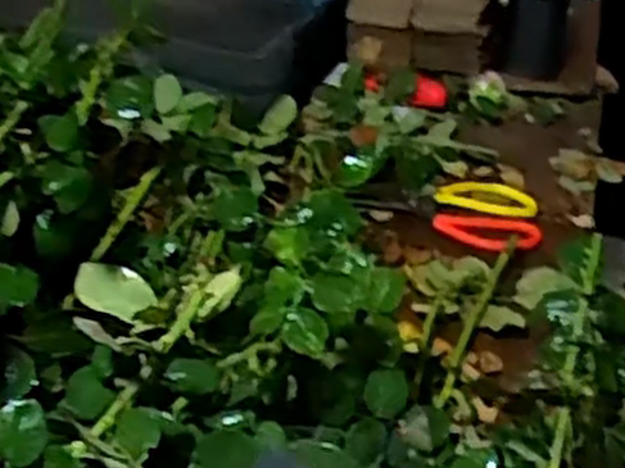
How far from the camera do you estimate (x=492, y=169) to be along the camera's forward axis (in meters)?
1.028

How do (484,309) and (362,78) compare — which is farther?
(362,78)

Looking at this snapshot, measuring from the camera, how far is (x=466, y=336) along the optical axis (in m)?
0.783

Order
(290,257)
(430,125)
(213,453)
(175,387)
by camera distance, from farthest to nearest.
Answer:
(430,125) → (290,257) → (175,387) → (213,453)

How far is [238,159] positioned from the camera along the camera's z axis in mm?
1027

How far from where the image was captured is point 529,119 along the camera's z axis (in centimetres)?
118.6

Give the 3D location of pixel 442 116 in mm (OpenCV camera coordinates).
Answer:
(151, -137, 1135)

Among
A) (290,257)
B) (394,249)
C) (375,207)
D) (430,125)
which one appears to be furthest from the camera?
(430,125)

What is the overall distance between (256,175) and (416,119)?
24.9cm

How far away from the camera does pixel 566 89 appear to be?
118.8 centimetres

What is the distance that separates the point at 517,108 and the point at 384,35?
0.611 feet

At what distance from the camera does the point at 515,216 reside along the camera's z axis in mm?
962

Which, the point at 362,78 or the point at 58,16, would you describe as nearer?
the point at 58,16

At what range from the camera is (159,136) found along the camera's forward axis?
1069 millimetres

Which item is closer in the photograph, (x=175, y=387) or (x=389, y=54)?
(x=175, y=387)

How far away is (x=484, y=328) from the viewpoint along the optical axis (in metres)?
0.791

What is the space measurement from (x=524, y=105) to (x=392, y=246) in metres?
0.408

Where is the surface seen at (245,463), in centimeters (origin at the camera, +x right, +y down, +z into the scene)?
(-3.0, 10.5, 44.0)

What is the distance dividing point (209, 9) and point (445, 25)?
45.1cm

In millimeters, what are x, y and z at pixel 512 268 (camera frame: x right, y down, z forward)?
(179, 31, 870)

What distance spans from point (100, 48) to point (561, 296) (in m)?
0.418

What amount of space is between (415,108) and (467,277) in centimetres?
34.9

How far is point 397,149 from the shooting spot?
1041 mm
